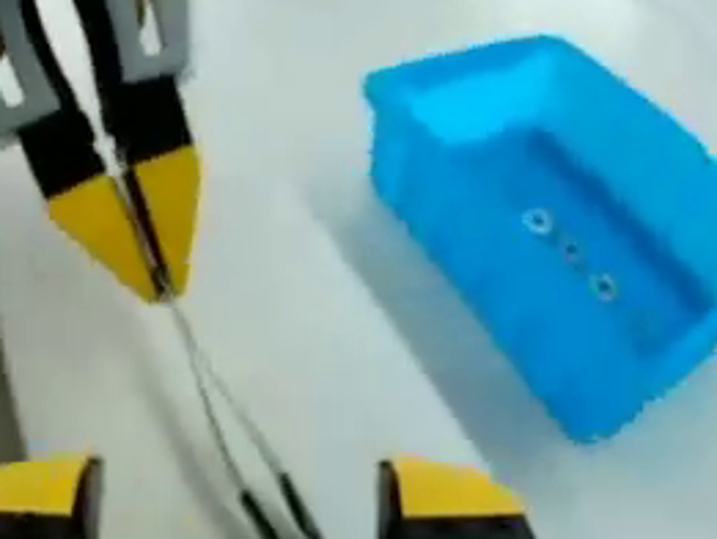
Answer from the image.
The camera sees pixel (399, 100) at a depth of 22 centimetres.
The camera is separated from pixel (537, 345) by 20 centimetres.
In the real scene, pixel (399, 100) and pixel (28, 155) are separated by 14 centimetres, point to point.
